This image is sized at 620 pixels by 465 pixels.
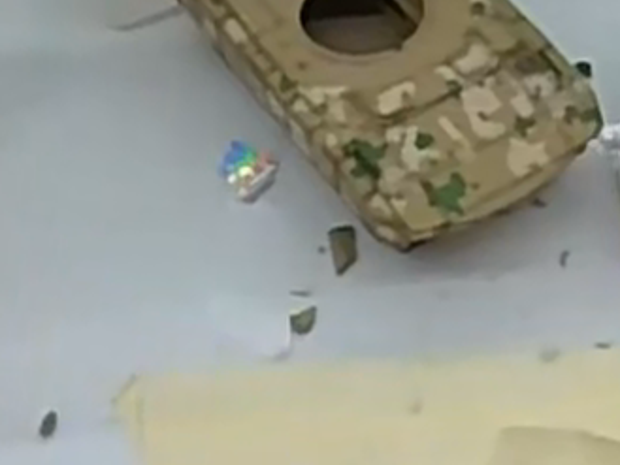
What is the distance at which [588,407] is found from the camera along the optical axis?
264 mm

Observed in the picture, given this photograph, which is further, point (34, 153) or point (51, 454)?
point (34, 153)

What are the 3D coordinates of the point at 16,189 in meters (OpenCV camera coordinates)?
(-0.060, -0.009, 0.311)

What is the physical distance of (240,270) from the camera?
0.293 metres

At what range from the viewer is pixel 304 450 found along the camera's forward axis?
0.868ft

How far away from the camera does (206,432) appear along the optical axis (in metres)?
0.270

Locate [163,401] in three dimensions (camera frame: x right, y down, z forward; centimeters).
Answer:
(-2.7, 3.1, 27.5)

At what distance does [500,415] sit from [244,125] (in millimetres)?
88

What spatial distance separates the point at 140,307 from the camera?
290 millimetres

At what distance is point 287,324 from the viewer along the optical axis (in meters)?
0.282

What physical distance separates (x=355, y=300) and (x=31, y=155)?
0.260 feet

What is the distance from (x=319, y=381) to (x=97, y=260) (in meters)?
0.055

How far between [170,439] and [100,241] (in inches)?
1.97

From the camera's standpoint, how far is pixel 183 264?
0.969 ft

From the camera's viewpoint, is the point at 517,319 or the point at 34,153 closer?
the point at 517,319

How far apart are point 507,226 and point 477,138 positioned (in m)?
0.023

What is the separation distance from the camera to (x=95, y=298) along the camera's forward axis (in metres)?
0.292

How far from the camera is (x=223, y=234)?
29.8 centimetres

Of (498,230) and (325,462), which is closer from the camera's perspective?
(325,462)

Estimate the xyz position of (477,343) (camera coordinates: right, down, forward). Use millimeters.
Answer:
(31, 21, 275)

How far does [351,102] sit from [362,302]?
3.8 cm
